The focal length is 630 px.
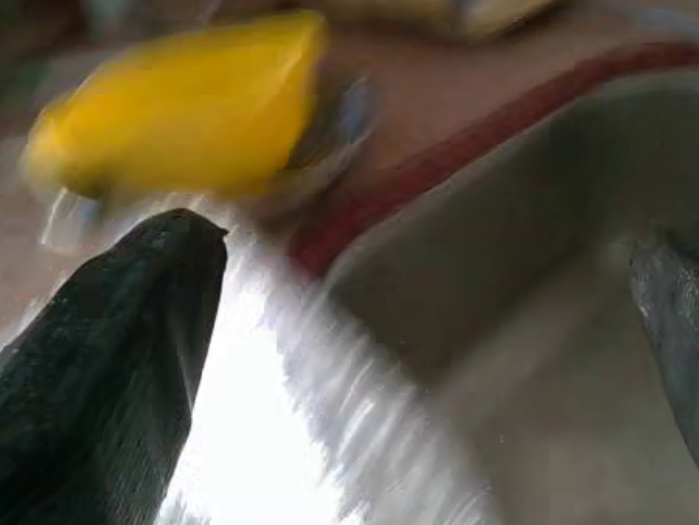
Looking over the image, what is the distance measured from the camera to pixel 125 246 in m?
0.08

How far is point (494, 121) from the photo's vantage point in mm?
338

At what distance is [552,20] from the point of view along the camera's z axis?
42.8 cm

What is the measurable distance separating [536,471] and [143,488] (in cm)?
32.1

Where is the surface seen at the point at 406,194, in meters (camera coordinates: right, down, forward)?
(0.029, -0.034, 0.306)

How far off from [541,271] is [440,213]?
12.3 cm

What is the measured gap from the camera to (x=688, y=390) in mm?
80

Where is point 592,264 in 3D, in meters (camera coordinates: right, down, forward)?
(0.172, 0.002, 0.427)

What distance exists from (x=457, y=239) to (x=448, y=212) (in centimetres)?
2.1

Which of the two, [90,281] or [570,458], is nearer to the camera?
[90,281]

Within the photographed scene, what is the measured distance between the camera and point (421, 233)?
32.0 cm

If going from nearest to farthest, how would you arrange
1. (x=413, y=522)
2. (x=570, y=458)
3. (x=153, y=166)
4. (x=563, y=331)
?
(x=413, y=522)
(x=153, y=166)
(x=570, y=458)
(x=563, y=331)

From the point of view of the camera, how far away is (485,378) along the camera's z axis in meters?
0.39

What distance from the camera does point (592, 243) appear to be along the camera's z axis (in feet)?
1.39

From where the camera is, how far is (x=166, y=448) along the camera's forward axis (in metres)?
0.08

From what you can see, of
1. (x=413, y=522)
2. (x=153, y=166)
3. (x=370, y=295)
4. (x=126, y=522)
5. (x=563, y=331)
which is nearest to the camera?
(x=126, y=522)

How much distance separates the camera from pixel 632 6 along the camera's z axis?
422 millimetres

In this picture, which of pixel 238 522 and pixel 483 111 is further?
pixel 483 111

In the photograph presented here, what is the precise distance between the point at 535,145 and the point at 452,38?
12.3 centimetres

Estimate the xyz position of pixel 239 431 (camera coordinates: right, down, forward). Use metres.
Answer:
(-0.027, 0.042, 0.162)

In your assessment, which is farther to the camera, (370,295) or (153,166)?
(370,295)

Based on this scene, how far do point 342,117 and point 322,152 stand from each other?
27 mm

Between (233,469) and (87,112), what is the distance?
0.20m
